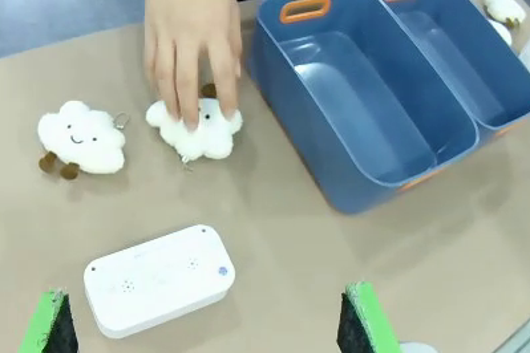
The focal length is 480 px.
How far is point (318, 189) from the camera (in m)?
0.56
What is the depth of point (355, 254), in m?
0.53
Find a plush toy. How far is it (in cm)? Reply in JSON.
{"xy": [80, 137], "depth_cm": 49.6}
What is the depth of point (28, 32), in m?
1.69
